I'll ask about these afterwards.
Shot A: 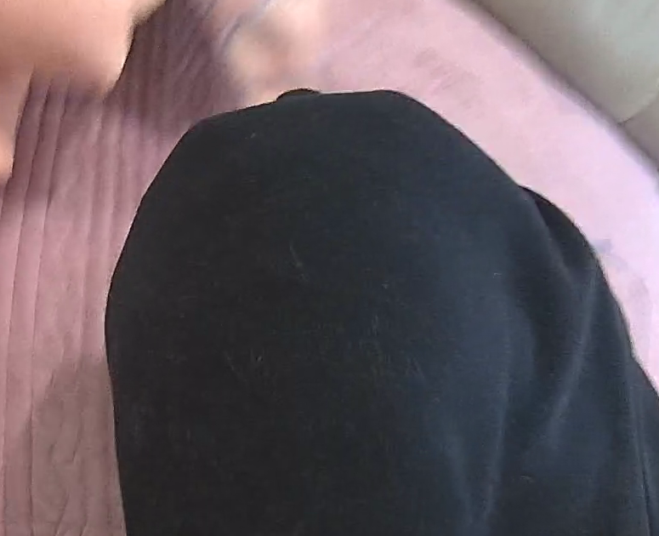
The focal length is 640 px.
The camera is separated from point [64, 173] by 266 millimetres.
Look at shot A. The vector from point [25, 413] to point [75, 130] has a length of 140 millimetres.
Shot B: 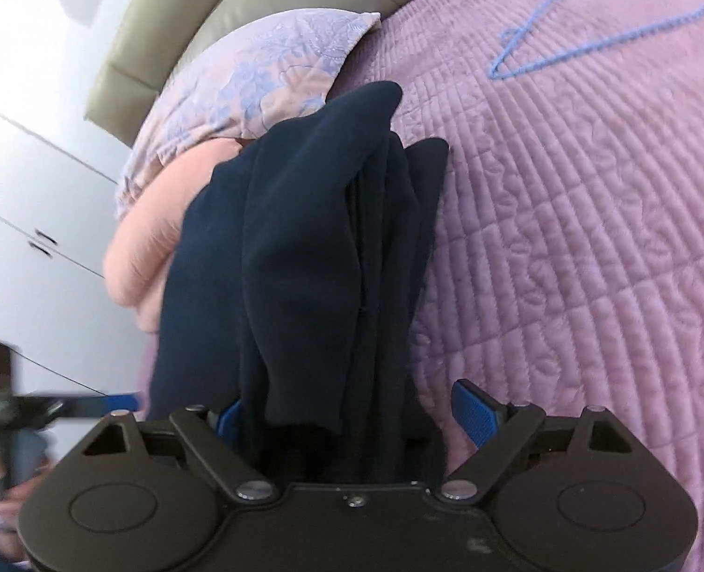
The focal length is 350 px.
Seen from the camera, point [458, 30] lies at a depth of 310 millimetres.
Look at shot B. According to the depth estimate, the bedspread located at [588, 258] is 125 millimetres from the camera.
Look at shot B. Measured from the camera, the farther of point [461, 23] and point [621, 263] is point [461, 23].
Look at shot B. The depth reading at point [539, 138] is 171 millimetres.
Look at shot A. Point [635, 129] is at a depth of 990 millimetres.
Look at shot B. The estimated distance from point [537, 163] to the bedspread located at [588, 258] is 70 millimetres.
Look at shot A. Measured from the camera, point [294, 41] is 288 millimetres away.
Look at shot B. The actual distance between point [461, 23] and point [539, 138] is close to 272 millimetres.
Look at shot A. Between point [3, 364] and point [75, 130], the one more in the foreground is point [3, 364].
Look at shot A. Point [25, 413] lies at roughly 206 millimetres from the camera.
